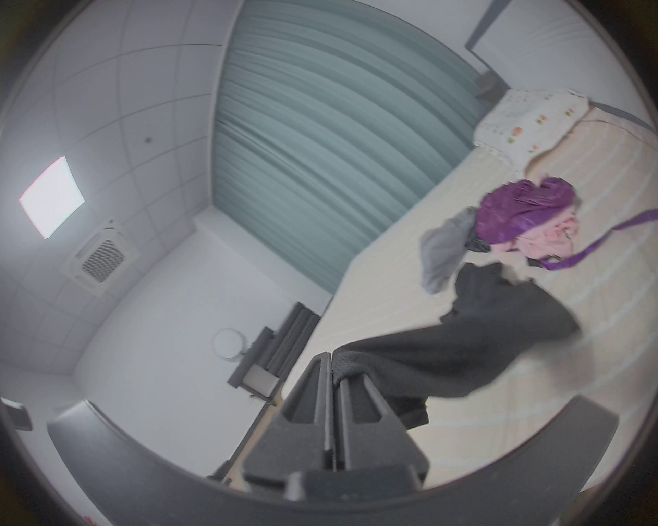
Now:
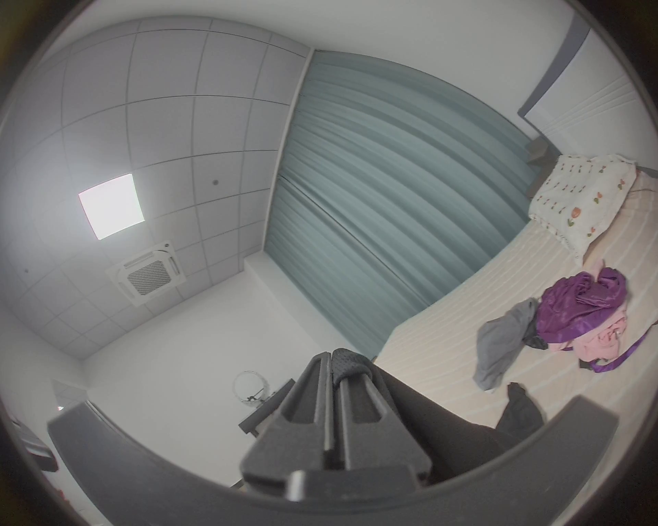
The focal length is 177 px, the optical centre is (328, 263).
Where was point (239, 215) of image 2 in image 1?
[179, 171]
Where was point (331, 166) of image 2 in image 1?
[272, 103]
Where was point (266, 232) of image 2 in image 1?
[212, 185]
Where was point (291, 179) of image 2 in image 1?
[230, 123]
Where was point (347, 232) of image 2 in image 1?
[294, 170]
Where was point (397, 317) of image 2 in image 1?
[354, 251]
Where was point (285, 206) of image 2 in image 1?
[228, 153]
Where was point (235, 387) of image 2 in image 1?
[214, 348]
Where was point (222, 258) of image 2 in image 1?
[171, 222]
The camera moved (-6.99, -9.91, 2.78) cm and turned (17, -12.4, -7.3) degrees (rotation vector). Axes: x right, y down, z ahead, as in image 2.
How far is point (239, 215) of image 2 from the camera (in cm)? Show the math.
Same point in image 1: (179, 171)
Lens distortion: too large to triangulate
Depth ≈ 239.6 cm
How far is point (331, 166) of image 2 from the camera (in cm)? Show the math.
Same point in image 1: (272, 103)
Lens distortion: too large to triangulate
Depth ≈ 178.3 cm
